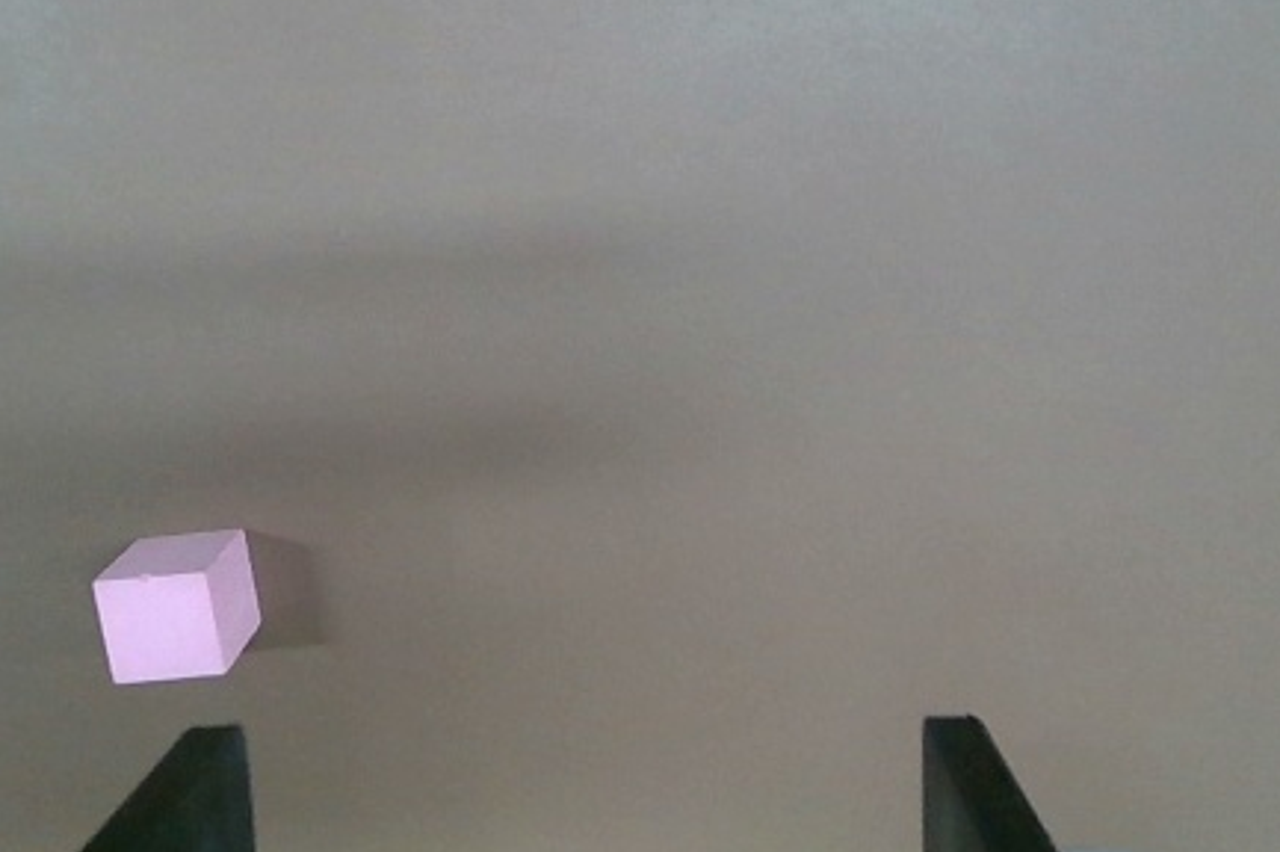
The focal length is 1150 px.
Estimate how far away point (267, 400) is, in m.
0.64
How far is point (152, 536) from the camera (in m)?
0.66
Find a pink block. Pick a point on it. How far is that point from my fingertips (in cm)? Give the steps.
Where the fingertips would meet: at (591, 735), depth ≈ 16.4 cm
Pink block: at (175, 602), depth ≈ 59.0 cm
Ahead = object depth − fingertip depth = 59.0 − 16.4 = 42.6 cm
Right of the fingertips ≈ -24.3 cm
Down from the fingertips ≈ 8.7 cm
Total distance = √(ahead² + right² + down²) = √(42.6² + (-24.3)² + 8.7²) = 49.8 cm
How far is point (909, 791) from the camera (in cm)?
68.1
